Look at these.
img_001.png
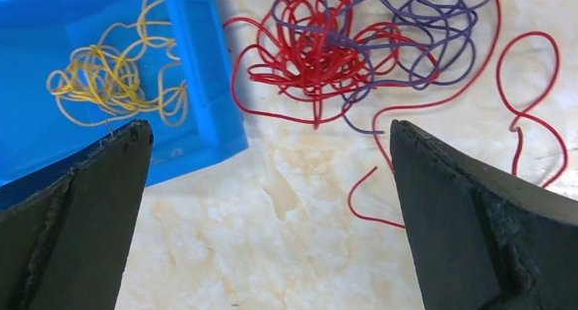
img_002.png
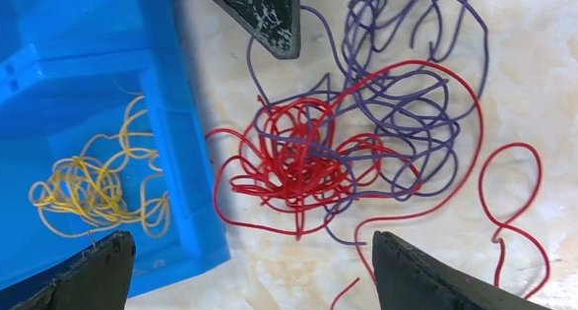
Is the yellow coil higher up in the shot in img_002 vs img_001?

no

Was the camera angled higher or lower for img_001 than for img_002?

lower

